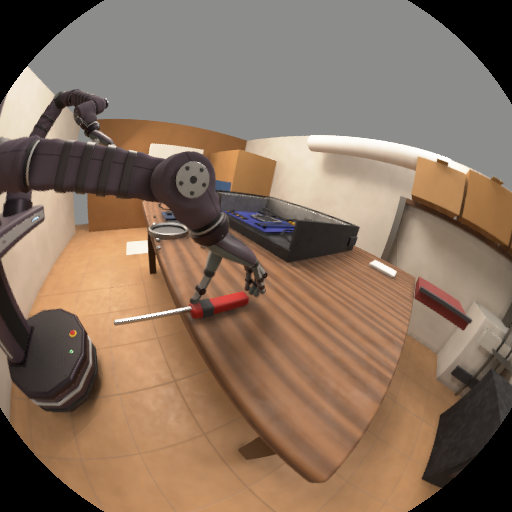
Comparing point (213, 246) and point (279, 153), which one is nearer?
point (213, 246)

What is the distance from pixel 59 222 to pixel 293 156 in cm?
351.9

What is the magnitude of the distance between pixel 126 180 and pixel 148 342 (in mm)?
1107

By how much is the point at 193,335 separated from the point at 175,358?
818 millimetres

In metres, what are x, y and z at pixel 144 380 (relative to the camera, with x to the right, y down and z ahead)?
(-0.606, 0.677, 0.675)

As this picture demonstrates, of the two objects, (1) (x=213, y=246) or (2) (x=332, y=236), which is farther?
(2) (x=332, y=236)

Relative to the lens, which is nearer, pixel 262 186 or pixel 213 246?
pixel 213 246

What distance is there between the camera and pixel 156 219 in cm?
90.3

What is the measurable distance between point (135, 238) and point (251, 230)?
232.3 cm

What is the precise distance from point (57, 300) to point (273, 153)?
348.4 cm

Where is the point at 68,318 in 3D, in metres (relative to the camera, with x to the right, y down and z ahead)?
(-1.047, 0.349, 0.559)

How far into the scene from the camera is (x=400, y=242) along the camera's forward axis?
144.5 cm

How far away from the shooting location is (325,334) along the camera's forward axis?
0.357m

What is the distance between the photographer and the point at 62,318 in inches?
21.02

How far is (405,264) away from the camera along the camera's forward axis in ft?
4.643

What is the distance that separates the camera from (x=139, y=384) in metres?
0.640

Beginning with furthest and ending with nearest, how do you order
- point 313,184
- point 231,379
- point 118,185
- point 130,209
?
1. point 130,209
2. point 313,184
3. point 231,379
4. point 118,185

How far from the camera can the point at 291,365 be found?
271 mm

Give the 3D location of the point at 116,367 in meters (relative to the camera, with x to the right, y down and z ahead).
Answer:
(-0.800, 0.640, 0.664)

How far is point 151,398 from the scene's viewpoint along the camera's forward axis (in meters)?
0.597

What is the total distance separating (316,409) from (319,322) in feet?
0.736

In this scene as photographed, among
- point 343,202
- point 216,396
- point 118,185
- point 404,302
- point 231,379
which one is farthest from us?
point 343,202

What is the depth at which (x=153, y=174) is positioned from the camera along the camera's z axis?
202mm
